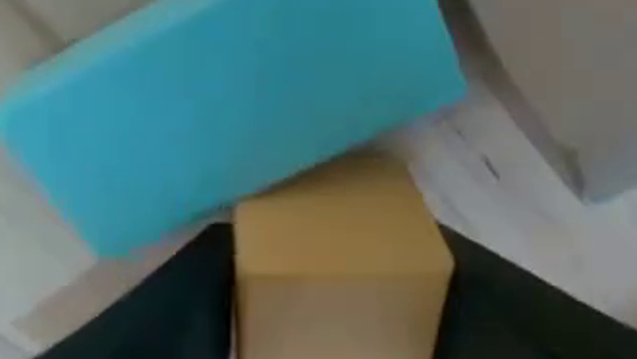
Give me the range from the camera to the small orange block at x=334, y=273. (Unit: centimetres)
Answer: ~8.1 centimetres
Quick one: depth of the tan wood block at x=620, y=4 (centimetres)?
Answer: ~9.4 centimetres
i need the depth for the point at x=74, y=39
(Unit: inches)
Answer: ~3.3 inches
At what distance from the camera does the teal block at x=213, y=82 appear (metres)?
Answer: ~0.075 metres
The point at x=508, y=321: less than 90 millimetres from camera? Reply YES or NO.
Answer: YES
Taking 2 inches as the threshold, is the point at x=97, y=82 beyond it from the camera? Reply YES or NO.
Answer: YES
